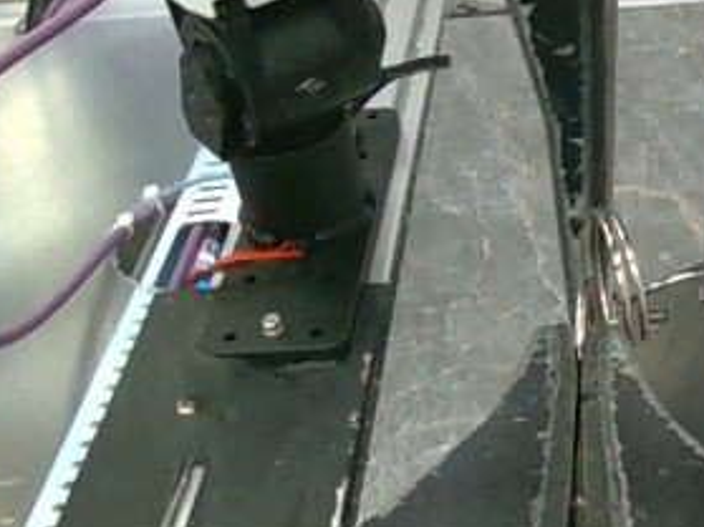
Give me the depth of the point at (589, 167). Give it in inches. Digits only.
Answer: 6.2
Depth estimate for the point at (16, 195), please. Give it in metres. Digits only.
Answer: 0.672
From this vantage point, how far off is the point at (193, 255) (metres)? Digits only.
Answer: 0.597
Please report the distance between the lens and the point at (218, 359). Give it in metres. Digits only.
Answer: 0.527
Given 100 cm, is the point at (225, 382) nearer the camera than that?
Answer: Yep
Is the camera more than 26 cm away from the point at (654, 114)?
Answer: Yep
